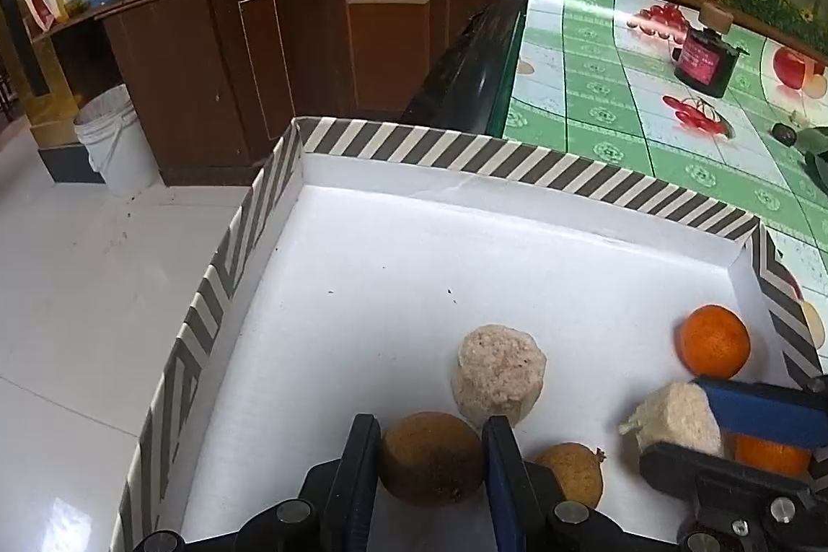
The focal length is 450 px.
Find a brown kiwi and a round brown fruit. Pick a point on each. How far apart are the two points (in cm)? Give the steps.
Brown kiwi: at (432, 463), depth ≈ 10.5 cm
Round brown fruit: at (576, 470), depth ≈ 11.6 cm
Offset in the image plane ≈ 4.1 cm
Depth offset = 11.6 - 10.5 = 1.1 cm
Straight-line distance = √(offset in the image plane² + depth offset²) = √(4.1² + 1.1²) = 4.2 cm
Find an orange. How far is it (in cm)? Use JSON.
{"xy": [712, 336], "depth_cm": 14.5}
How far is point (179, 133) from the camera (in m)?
1.190
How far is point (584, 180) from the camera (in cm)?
17.5
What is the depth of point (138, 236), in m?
1.245
